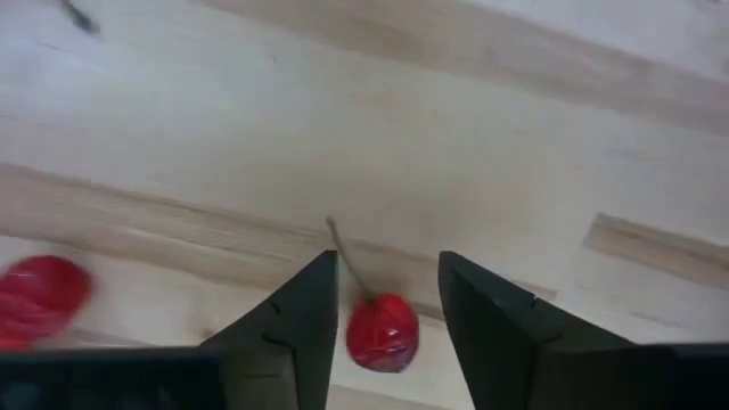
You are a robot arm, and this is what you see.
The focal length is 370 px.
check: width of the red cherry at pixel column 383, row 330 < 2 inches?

yep

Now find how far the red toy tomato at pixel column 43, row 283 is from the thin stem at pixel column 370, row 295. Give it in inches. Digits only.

3.8

